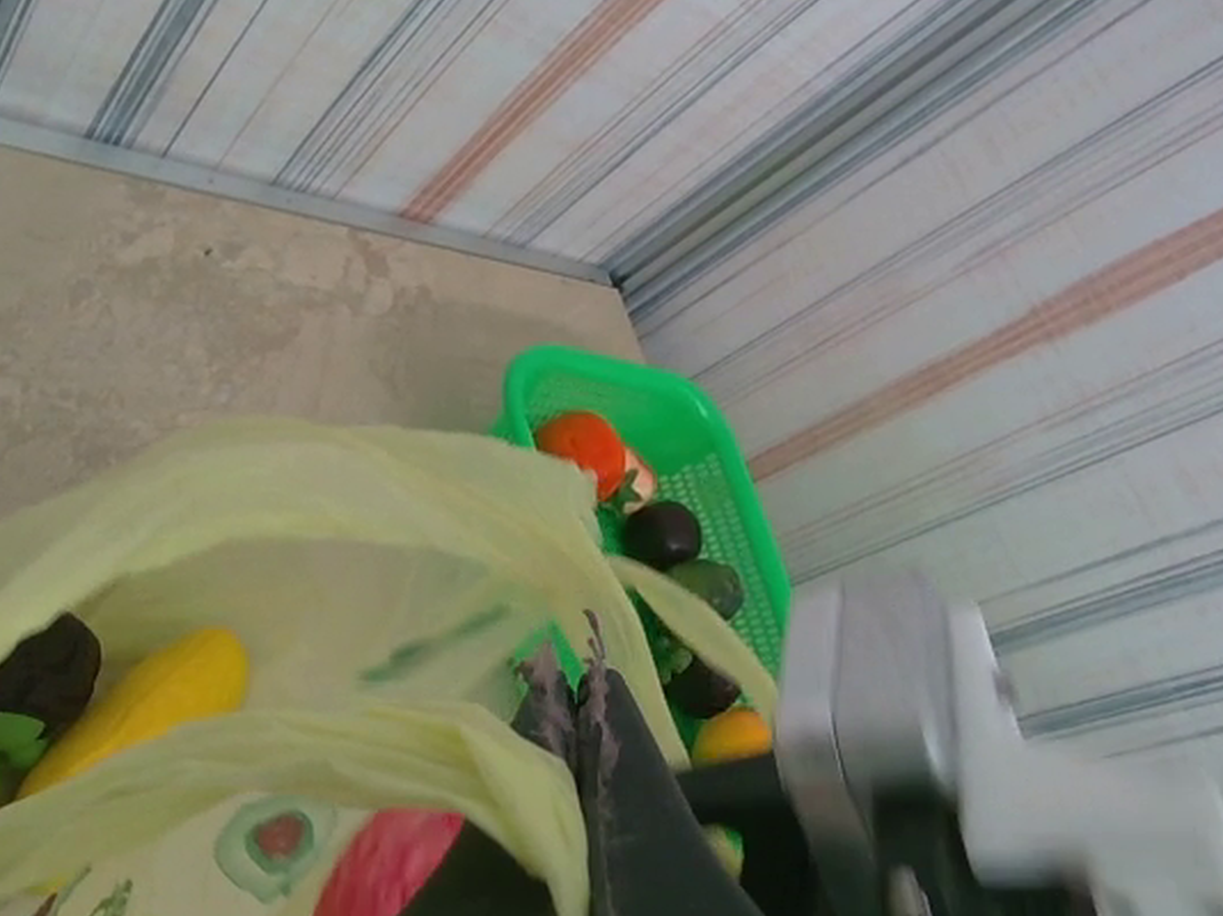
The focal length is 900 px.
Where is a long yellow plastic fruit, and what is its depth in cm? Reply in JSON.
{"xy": [195, 678], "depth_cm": 40.3}
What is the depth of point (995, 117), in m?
0.772
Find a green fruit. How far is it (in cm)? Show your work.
Pixel: (715, 582)
Endpoints: (686, 561), (742, 604)
Size in pixels = √((742 − 686)² + (604 − 561)²) = 71 px
Actual size ≈ 5.5 cm
Depth = focal length × actual size ÷ size in pixels = 900 × 5.5 ÷ 71 = 69.7 cm
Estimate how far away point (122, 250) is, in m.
0.543
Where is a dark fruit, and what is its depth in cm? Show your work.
Pixel: (658, 534)
Endpoints: (624, 535), (701, 535)
Size in pixels = 701 − 624 = 77 px
Actual size ≈ 6.3 cm
Depth = focal length × actual size ÷ size in pixels = 900 × 6.3 ÷ 77 = 73.6 cm
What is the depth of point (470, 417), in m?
0.697
